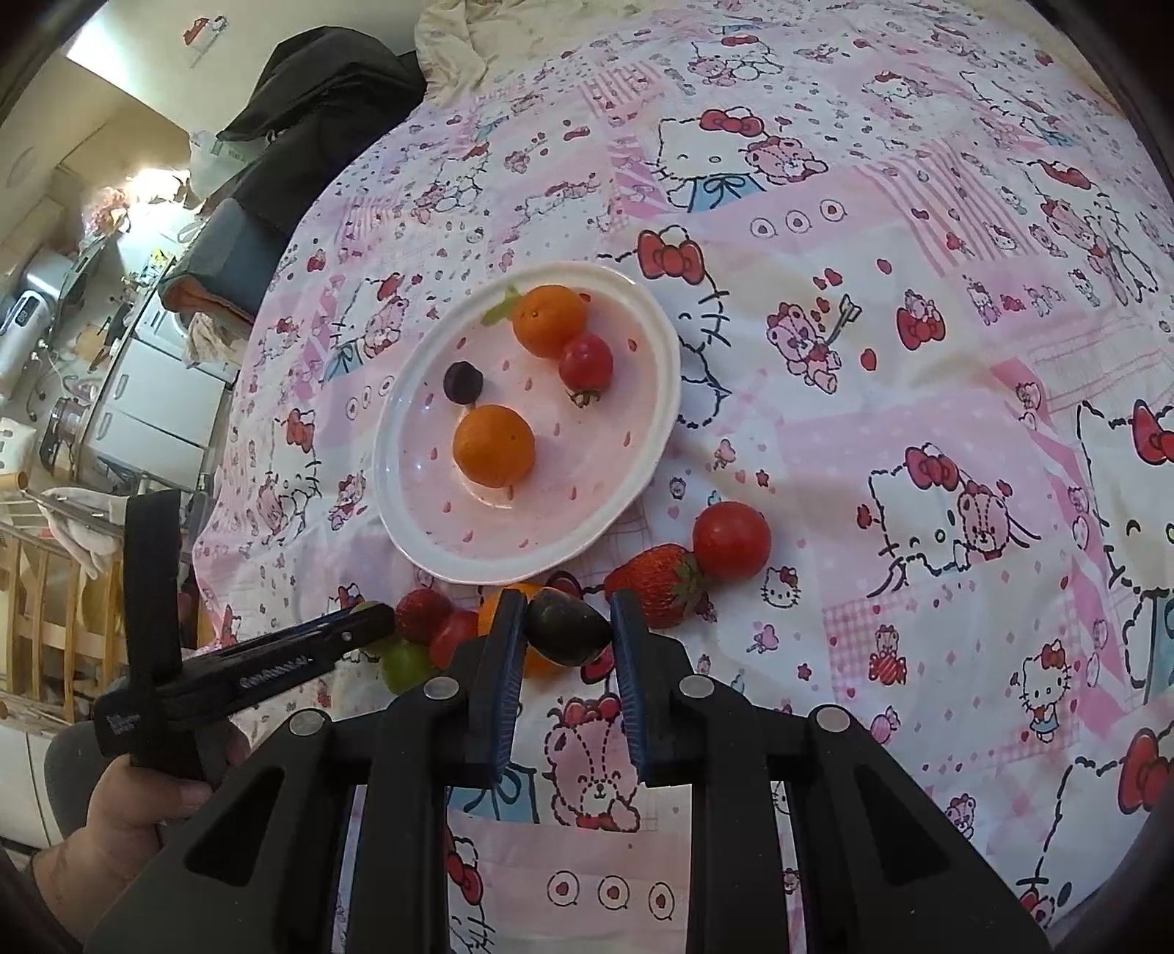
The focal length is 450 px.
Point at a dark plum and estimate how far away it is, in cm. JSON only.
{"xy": [569, 628], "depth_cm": 11.2}
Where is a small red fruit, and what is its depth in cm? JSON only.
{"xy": [585, 362], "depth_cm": 22.9}
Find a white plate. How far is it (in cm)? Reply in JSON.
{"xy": [646, 323], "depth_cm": 22.3}
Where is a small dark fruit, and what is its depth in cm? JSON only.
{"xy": [463, 382], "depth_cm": 27.6}
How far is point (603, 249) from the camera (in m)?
0.255
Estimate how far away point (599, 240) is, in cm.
25.9
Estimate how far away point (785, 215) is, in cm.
19.8
